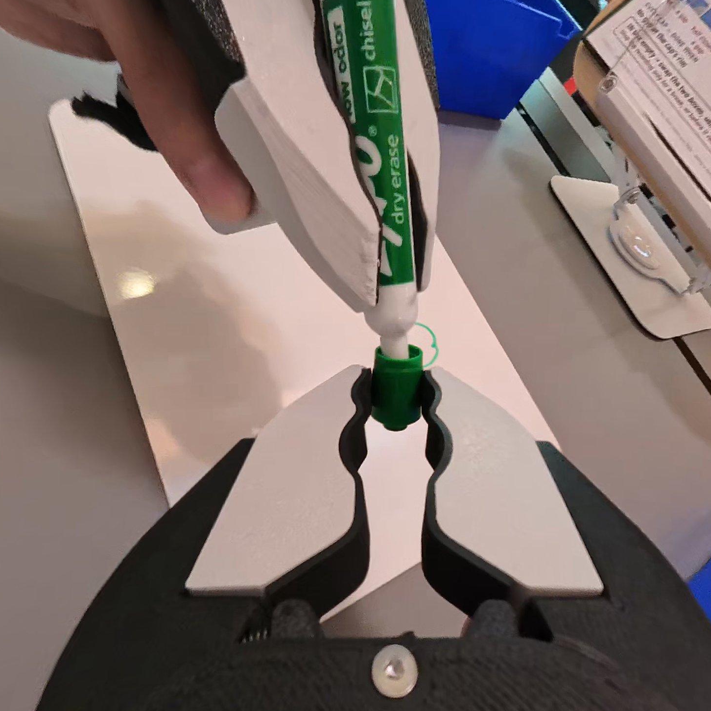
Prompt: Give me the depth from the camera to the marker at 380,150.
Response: around 10.5 cm

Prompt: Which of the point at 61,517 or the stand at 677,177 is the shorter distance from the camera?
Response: the point at 61,517

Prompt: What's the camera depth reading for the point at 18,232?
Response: around 21.4 cm

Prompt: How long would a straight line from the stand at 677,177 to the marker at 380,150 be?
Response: around 32.6 cm

